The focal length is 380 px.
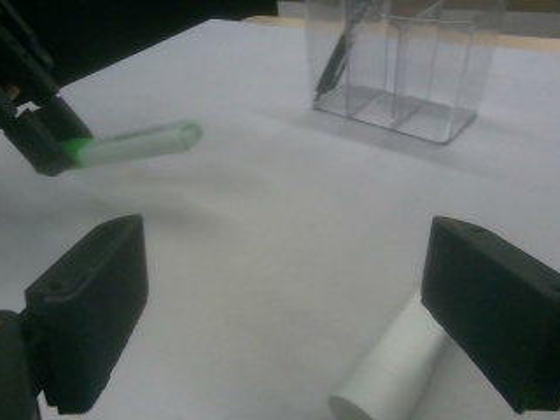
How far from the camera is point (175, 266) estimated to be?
226mm

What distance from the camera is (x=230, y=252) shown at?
23.0cm

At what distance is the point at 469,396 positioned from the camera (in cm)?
15.8

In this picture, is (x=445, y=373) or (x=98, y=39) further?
(x=98, y=39)

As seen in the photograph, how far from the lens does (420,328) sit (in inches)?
6.22

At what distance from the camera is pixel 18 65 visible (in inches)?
9.36

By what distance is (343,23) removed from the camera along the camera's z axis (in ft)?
0.922

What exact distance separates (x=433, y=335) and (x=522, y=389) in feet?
0.284

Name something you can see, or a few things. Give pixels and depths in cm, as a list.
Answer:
- white cylinder [394,368]: 14.5 cm

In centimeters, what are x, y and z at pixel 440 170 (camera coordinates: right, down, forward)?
(10.8, -2.7, 26.8)

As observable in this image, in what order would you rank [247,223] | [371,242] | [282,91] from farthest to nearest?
1. [282,91]
2. [247,223]
3. [371,242]

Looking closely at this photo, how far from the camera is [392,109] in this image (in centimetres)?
29.8

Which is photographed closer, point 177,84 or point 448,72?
point 448,72

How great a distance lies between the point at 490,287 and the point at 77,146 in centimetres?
25.2

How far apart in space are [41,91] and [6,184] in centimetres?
11.8

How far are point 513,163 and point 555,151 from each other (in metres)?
0.031

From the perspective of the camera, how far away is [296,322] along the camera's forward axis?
0.191 meters

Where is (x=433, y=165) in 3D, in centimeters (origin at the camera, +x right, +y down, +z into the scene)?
(10.6, -3.1, 27.3)
